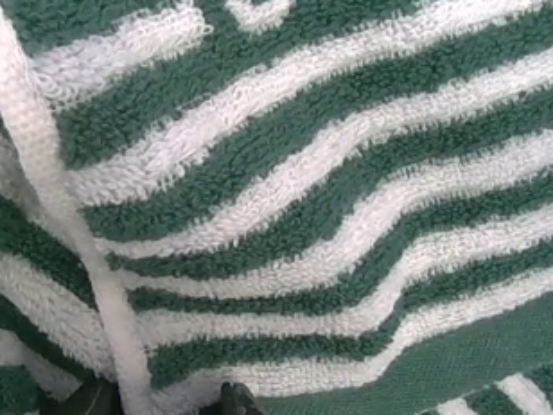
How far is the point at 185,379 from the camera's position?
140mm

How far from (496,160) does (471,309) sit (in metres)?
0.035

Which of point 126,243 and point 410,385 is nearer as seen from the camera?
point 126,243

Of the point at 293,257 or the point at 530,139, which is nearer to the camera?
the point at 293,257

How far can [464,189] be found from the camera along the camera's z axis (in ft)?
0.515

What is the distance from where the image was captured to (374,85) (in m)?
0.141

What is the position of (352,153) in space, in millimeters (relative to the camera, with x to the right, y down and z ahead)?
(15, -10, 141)

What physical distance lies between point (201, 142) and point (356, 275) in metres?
0.044

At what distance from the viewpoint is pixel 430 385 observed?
0.164 metres

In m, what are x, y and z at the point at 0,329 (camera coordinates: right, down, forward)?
(-0.051, 0.022, 0.123)

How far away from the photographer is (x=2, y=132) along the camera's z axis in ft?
0.363

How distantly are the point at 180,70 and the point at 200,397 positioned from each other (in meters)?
0.067

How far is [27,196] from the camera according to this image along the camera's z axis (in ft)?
0.393

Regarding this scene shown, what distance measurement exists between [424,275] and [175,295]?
5.9 centimetres

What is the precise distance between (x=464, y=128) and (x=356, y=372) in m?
0.056

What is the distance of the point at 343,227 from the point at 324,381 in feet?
0.117

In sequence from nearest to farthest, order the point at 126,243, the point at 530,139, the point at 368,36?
the point at 126,243 → the point at 368,36 → the point at 530,139

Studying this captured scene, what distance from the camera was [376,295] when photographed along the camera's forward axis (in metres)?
0.146

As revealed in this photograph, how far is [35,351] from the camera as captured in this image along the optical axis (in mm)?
129

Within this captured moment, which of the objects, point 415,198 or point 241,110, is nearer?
point 241,110

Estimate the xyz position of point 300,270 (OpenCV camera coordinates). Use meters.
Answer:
(0.004, 0.012, 0.132)

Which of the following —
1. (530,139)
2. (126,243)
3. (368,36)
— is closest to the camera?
(126,243)

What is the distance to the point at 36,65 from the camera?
0.096 meters
